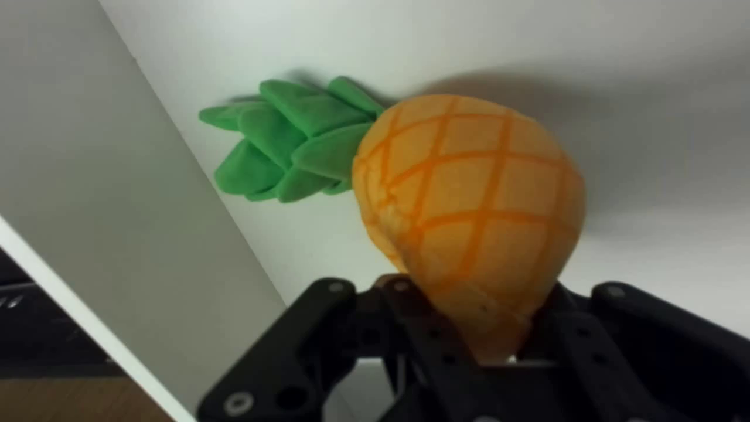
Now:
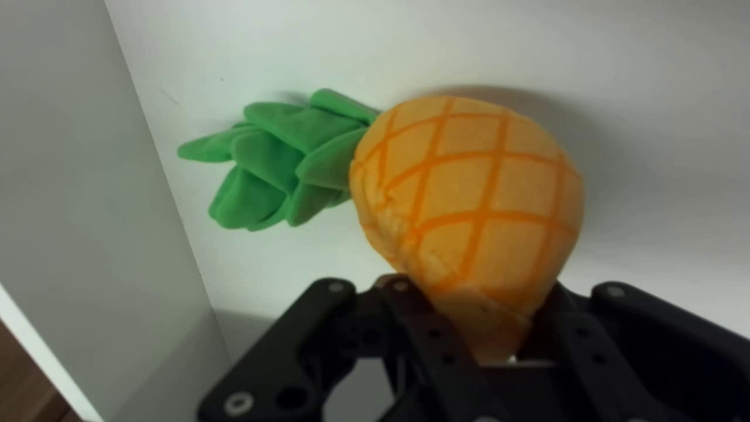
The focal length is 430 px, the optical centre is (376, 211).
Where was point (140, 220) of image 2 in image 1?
[244, 299]
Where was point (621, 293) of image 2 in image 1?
on the gripper
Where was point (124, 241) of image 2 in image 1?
[236, 319]
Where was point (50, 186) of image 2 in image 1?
[173, 289]
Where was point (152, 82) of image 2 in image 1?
hidden
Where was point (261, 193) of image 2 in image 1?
moved
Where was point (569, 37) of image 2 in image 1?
[567, 47]
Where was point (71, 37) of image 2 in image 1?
[165, 169]
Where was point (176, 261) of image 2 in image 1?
hidden
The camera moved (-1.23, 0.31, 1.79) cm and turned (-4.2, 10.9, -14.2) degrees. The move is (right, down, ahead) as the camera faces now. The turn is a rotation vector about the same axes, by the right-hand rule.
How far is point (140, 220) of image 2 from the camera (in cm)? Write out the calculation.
Match in image 1: (244, 299)
Lens distortion: small
Corrected for the turn = (244, 299) rotated by (4.2, -10.9, 14.2) degrees = (135, 225)
Parallax in x = 135 - 140 = -5 px, too small to triangulate
Depth by eye ≈ 21.0 cm
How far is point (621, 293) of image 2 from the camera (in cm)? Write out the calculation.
Match in image 1: it moves with the camera, so can't triangulate
Depth by eye ≈ 11.9 cm
